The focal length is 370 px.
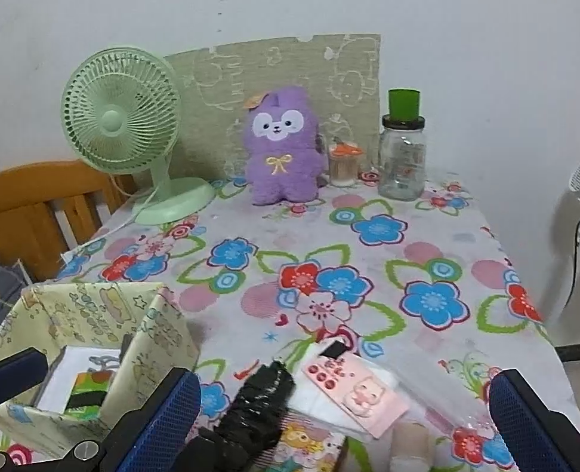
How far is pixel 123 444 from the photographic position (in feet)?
0.24

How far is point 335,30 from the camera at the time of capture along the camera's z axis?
61.6 cm

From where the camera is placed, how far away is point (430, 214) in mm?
569

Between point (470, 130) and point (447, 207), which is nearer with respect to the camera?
point (447, 207)

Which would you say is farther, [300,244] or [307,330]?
[300,244]

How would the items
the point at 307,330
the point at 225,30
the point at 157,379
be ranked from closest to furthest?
the point at 157,379
the point at 307,330
the point at 225,30

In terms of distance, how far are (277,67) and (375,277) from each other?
0.46m

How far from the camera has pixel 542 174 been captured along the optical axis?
0.69 meters

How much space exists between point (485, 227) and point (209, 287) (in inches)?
16.59

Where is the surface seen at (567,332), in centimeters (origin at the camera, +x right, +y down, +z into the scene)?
(91.3, 30.7, 93.6)

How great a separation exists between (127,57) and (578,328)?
1.41 m

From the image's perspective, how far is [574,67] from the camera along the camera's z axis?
0.54m

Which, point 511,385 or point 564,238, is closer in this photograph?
point 511,385

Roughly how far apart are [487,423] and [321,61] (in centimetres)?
64.8

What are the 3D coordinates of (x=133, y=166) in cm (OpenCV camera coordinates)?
(-26.7, -12.1, 58.0)

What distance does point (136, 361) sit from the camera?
0.25 metres

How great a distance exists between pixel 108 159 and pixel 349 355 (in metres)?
0.49

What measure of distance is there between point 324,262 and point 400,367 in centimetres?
19.5

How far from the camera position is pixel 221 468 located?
0.23 m

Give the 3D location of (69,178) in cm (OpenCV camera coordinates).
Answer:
(-55.5, -15.2, 79.5)

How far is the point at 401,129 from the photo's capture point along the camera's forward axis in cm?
55.5

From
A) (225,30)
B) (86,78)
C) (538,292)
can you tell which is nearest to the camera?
(86,78)

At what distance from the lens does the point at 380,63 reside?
2.085 ft
